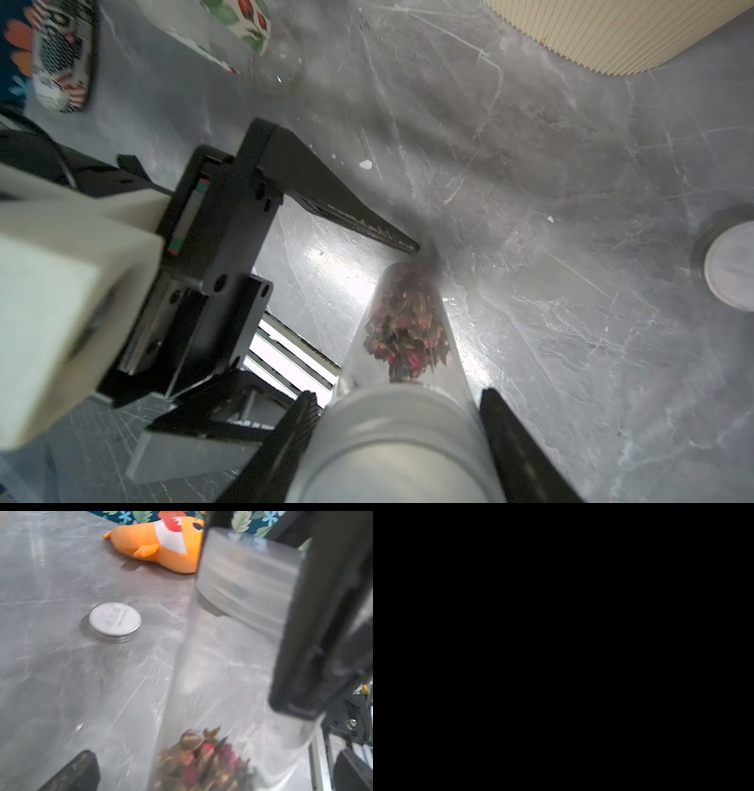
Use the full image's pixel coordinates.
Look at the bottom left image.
**Question:** Depth estimate for the narrow jar at (224,666), please. Measure in inches. No need to be exact. Just the number.
**Answer:** 3

